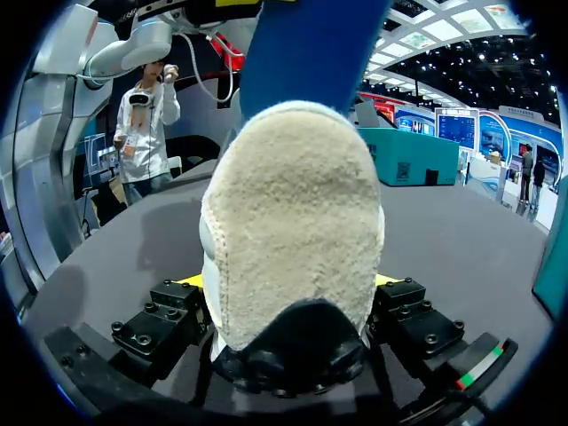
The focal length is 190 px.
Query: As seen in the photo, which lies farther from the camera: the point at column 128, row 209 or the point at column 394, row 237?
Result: The point at column 128, row 209.
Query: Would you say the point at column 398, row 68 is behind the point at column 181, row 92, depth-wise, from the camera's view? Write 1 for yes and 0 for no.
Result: 1
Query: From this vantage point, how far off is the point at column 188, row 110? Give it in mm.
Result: 2184 millimeters.
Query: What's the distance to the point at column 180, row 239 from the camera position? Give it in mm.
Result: 213 millimeters.
